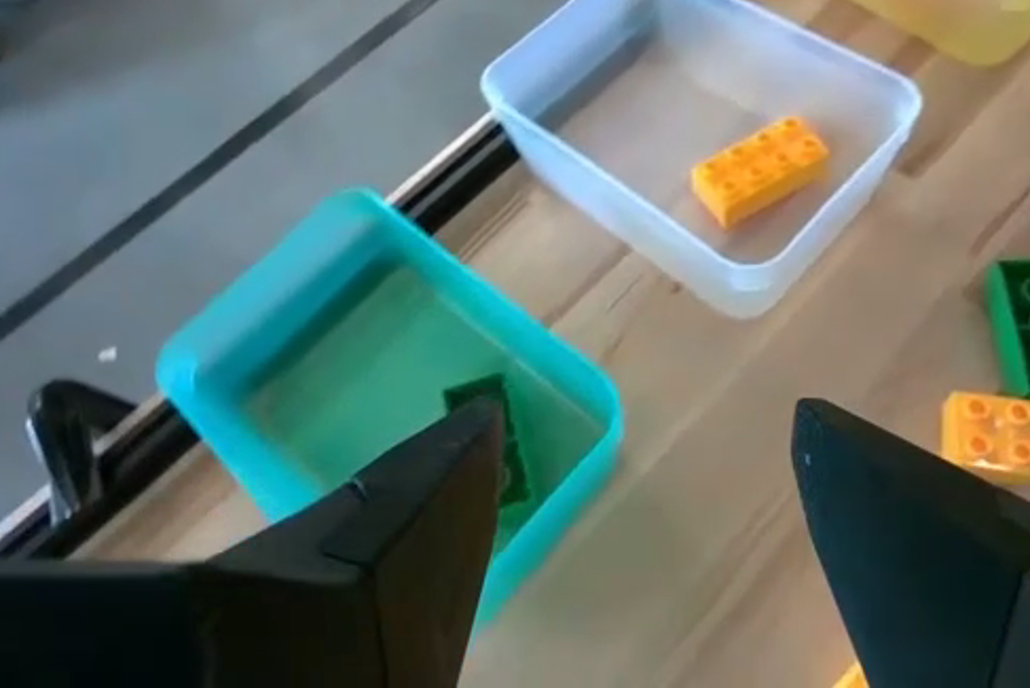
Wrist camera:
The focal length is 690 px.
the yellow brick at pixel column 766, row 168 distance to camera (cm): 35.5
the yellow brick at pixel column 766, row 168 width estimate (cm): 3.6
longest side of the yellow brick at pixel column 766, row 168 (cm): 6.9
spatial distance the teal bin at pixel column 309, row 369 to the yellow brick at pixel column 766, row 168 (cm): 26.3
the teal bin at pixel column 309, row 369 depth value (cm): 36.3
